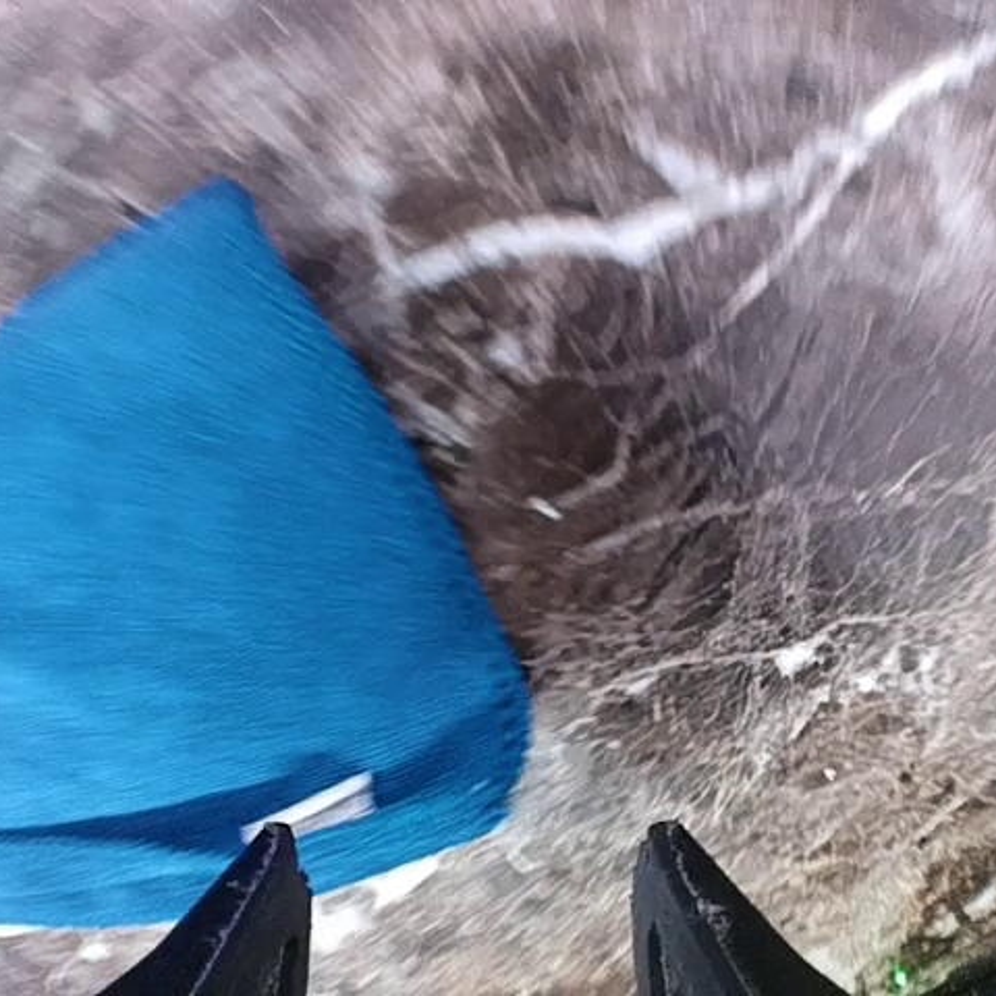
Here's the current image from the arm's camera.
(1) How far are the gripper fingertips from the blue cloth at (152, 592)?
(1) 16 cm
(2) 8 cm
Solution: (2) 8 cm
